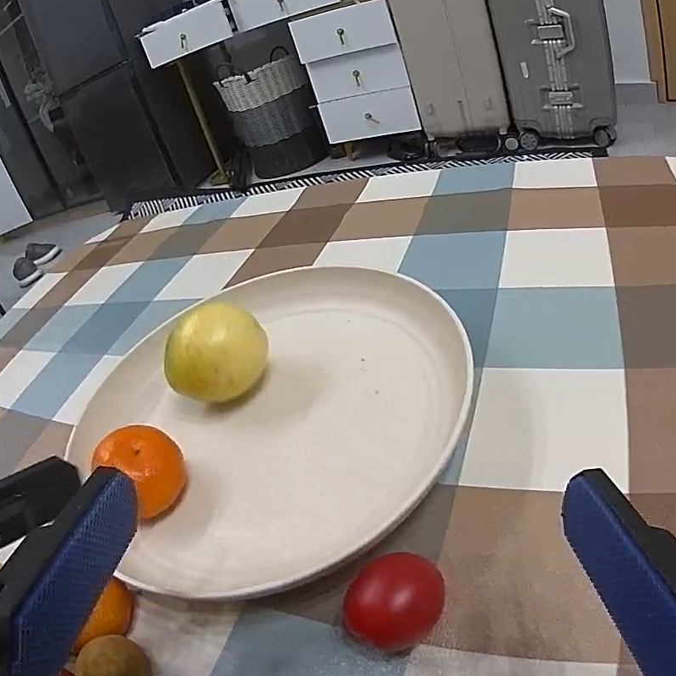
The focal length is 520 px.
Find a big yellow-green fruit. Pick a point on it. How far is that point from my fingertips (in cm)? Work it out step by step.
Where the fingertips would meet: pixel (356, 474), depth ≈ 12.9 cm
Big yellow-green fruit: pixel (215, 353), depth ≈ 23.7 cm
Forward = object depth − fingertip depth = 23.7 − 12.9 = 10.8 cm
Right of the fingertips ≈ -6.5 cm
Down from the fingertips ≈ -2.6 cm
Distance = √(forward² + right² + down²) = √(10.8² + (-6.5)² + (-2.6)²) = 12.9 cm
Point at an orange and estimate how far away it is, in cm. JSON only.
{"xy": [140, 453], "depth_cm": 19.9}
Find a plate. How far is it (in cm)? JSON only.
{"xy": [351, 422], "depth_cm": 22.6}
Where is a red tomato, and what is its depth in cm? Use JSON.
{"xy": [394, 602], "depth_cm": 13.4}
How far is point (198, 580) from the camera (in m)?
0.17
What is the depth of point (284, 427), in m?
0.23
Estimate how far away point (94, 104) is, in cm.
187.5
